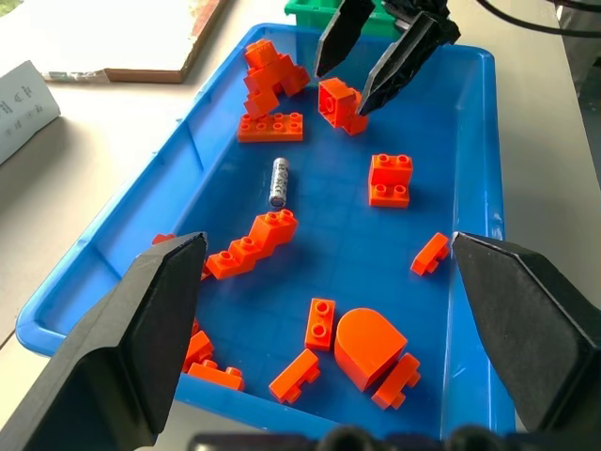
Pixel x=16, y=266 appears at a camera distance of 26 centimetres.
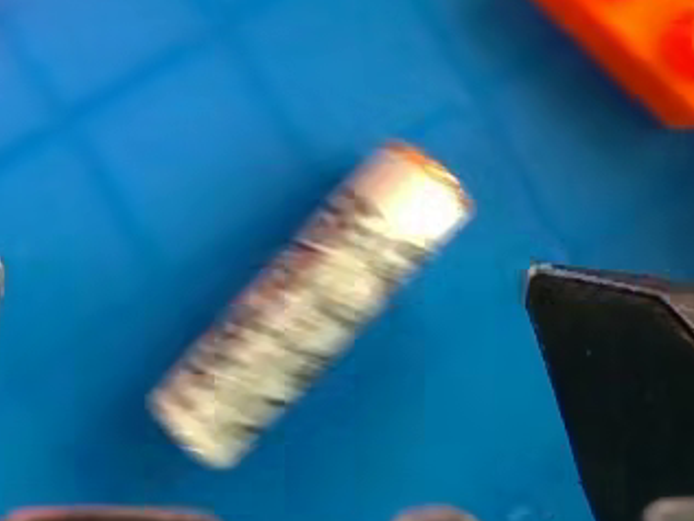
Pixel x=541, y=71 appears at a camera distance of 13 centimetres.
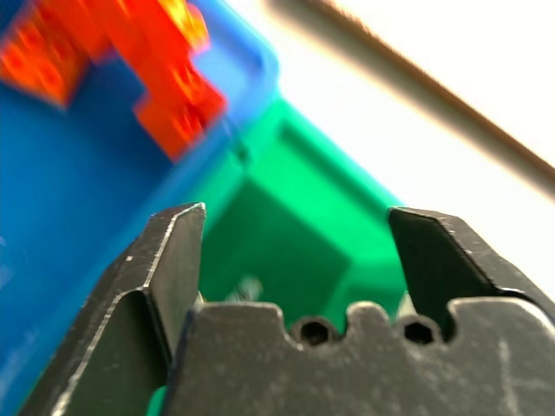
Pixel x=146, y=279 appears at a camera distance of 6 centimetres.
